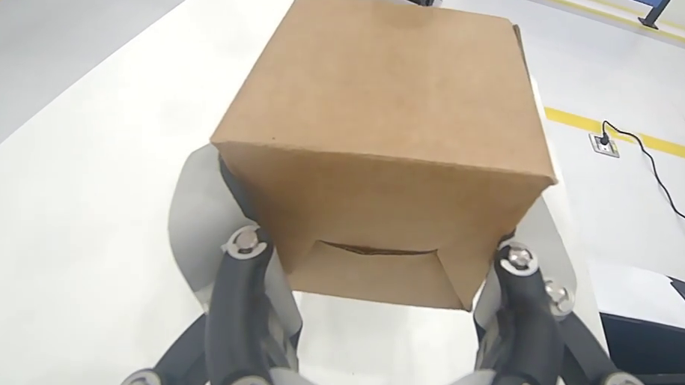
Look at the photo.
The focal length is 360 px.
Q1. Give me the width of the carton at (x=384, y=118), please. I need it in mm. Tell me briefly.
A1. About 81 mm.

